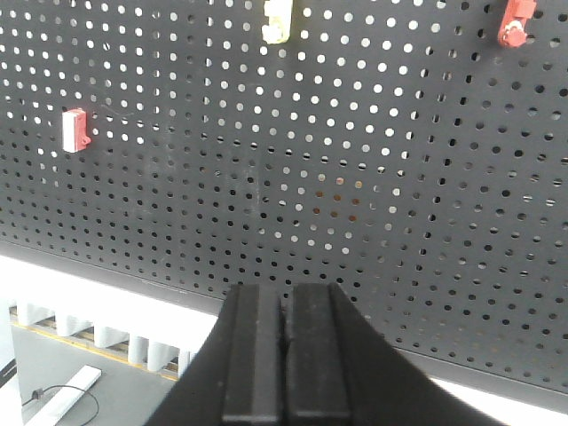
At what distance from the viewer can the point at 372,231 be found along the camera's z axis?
0.386 metres

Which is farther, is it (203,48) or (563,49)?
(203,48)

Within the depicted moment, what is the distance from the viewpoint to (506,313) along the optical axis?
14.93 inches

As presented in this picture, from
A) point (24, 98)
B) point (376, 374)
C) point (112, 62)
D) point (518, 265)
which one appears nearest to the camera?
point (376, 374)

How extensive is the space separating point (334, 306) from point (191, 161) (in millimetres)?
332

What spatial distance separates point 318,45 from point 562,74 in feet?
0.572

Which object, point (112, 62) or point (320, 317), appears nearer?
point (320, 317)

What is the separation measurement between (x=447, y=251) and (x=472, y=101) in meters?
0.126

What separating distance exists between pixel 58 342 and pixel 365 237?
1.508 meters

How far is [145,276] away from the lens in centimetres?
47.3

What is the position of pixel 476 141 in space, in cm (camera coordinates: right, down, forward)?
(14.7, -4.4, 33.7)

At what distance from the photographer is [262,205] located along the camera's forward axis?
1.329 ft

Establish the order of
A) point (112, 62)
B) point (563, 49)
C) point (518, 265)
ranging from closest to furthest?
point (563, 49) < point (518, 265) < point (112, 62)

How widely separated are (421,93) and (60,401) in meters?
1.444

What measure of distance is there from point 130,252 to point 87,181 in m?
0.085

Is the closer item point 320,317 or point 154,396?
point 320,317

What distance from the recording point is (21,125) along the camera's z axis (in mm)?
446

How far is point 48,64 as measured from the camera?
41.4 centimetres

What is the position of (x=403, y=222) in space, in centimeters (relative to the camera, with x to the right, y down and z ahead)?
(10.2, 2.0, 37.5)

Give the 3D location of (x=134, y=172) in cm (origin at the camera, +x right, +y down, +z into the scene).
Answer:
(-14.5, -2.5, 43.0)

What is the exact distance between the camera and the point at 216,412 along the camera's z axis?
6.6 centimetres

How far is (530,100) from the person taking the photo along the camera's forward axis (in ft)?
1.046

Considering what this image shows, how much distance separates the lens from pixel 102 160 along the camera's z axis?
0.435 m
